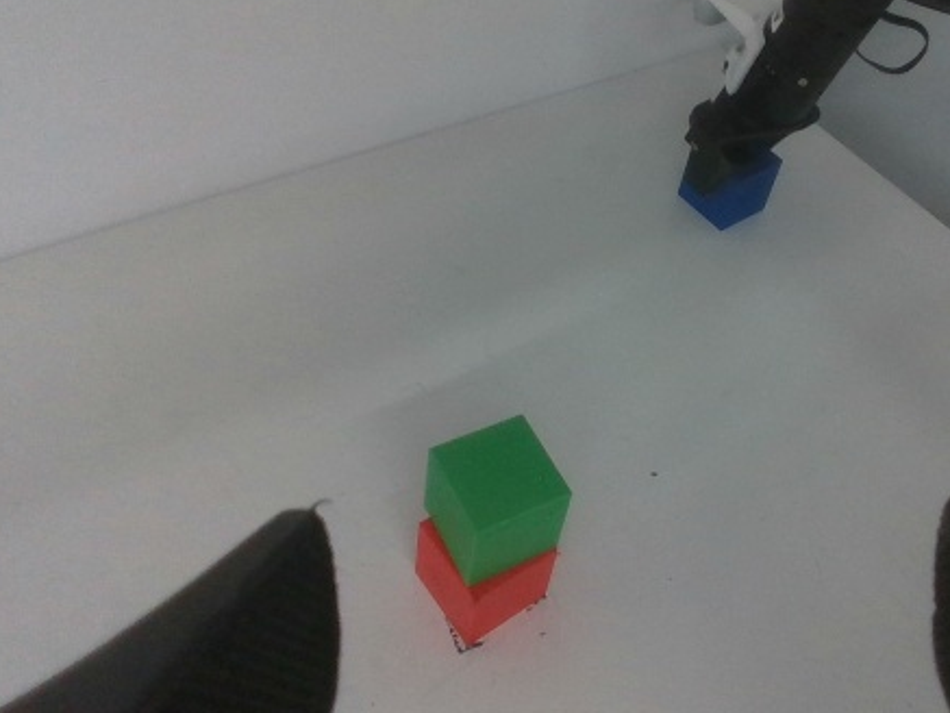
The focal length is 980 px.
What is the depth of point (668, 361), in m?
0.643
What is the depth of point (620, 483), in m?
0.577
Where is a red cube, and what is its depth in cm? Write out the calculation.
Position in the image: (479, 605)
Endpoints: (419, 575), (533, 603)
Span in pixels = √((533 − 419)² + (603 − 575)²) = 117 px
Physical span ≈ 5.9 cm
Depth = focal length × physical span ÷ span in pixels = 980 × 5.9 ÷ 117 = 49.4 cm
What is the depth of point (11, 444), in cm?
53.8
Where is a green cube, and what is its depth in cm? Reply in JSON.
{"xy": [498, 494], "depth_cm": 42.8}
